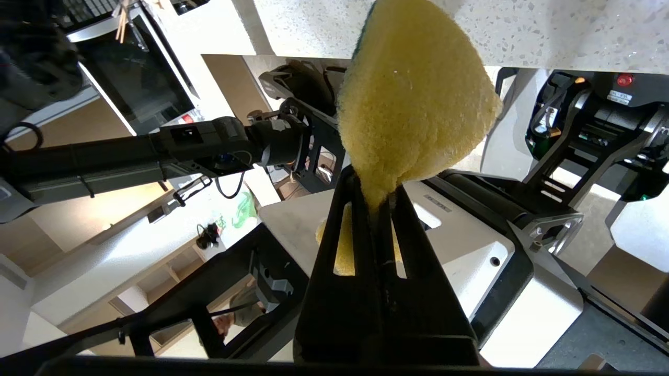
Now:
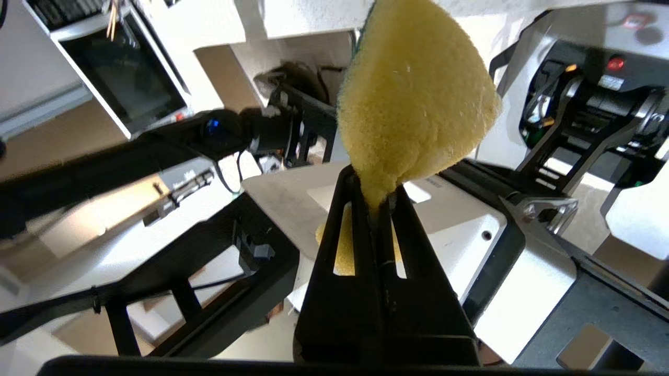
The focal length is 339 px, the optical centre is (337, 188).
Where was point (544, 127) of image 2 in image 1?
[551, 138]
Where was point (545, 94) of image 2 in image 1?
[553, 106]
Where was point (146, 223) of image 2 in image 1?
[151, 220]
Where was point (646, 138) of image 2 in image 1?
[654, 150]
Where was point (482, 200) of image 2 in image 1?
[490, 226]
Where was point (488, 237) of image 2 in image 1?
[496, 263]
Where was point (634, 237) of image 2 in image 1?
[638, 249]
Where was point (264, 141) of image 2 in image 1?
[275, 154]
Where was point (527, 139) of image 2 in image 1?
[534, 149]
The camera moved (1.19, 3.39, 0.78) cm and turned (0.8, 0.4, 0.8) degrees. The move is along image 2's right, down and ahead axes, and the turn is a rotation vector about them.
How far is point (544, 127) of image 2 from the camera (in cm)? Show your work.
Same point in image 1: (551, 138)
Lens distortion: small
Corrected for the turn = (551, 138) rotated by (-0.8, -0.4, -0.8) degrees = (547, 140)
Shift in y = 140 − 127 = 13 px
Pixels from centre = 140 − 188 = -48 px
Depth = (focal length × move down − pixels from centre × move ahead) ÷ shift = (339 × 3.39 − (-48) × 0.78) ÷ 13 = (1149.21 − (-37.44)) ÷ 13 = 1186.65 ÷ 13 = 91.3 cm
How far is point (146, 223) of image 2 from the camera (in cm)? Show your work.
Same point in image 1: (151, 220)
Lens distortion: small
Corrected for the turn = (151, 220) rotated by (-0.8, -0.4, -0.8) degrees = (148, 228)
Shift in y = 228 − 223 = 5 px, too small to triangulate
Estimated depth ≈ 318.3 cm
